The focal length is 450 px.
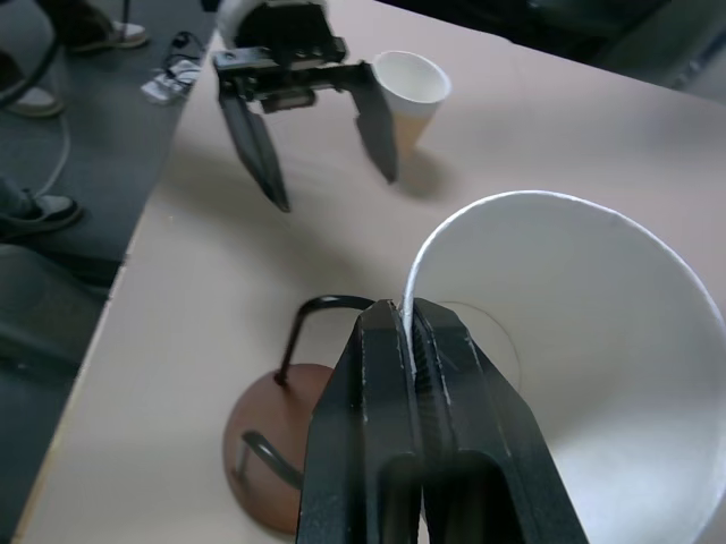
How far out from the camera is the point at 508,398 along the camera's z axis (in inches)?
2.53

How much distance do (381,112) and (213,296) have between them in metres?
0.18

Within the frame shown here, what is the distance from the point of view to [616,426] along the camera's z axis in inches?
4.43

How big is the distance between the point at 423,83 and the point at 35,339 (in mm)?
426

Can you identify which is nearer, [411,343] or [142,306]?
[411,343]

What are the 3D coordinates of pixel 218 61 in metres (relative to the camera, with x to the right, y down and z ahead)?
(-0.072, -0.109, 0.230)

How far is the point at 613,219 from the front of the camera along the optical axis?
0.10m

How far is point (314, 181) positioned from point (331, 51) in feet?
0.56

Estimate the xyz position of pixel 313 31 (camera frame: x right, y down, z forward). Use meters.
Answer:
(-0.023, -0.130, 0.239)

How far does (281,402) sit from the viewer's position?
0.29 m

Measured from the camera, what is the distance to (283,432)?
0.911ft

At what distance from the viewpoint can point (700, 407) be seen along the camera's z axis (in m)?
0.10

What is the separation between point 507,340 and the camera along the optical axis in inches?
6.01

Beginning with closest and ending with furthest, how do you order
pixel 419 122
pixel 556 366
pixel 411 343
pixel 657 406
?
pixel 411 343
pixel 657 406
pixel 556 366
pixel 419 122

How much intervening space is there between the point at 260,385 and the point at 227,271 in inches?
3.81

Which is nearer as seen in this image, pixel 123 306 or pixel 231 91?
pixel 231 91

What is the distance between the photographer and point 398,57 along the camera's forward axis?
0.40 metres

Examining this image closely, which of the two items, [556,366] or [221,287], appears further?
[221,287]

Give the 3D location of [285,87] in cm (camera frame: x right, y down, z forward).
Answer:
(-4.1, -10.6, 25.8)

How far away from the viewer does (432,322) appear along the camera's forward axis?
0.253 feet

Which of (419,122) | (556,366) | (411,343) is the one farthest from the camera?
(419,122)

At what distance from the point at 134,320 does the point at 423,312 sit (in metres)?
0.28
